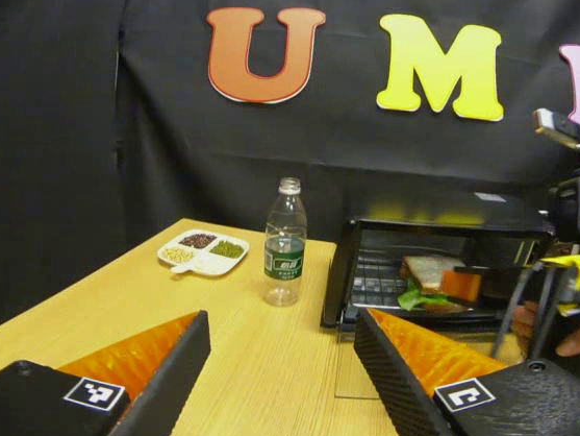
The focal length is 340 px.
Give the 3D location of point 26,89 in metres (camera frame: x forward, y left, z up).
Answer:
(0.512, 0.590, 0.295)

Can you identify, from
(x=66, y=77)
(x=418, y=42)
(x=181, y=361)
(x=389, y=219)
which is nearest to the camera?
(x=181, y=361)

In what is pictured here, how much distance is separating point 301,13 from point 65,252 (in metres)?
0.94

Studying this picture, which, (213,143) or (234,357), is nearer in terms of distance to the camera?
(234,357)

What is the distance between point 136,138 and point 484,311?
91.5cm

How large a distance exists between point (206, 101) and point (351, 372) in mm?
755

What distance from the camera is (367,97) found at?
2.497 ft

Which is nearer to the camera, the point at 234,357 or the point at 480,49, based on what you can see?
the point at 234,357

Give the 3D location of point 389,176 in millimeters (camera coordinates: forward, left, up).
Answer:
(820, -257, 115)

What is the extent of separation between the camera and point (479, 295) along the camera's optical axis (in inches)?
16.17

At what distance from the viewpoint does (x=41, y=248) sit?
657mm

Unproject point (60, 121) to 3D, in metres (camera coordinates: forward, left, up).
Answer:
(0.621, 0.546, 0.237)

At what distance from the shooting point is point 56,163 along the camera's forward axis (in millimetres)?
647

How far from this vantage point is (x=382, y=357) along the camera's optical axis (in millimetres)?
116

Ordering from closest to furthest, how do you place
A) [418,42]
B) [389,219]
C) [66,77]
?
[389,219]
[66,77]
[418,42]

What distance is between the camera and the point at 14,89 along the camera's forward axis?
1.594 ft

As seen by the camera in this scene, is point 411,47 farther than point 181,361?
Yes

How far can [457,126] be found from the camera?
75.1cm

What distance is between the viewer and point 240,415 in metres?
0.29

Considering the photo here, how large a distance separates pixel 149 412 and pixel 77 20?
883mm

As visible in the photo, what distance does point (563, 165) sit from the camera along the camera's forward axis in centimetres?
67.8

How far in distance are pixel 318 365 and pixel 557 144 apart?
859 millimetres

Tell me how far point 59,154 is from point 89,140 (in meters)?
0.09
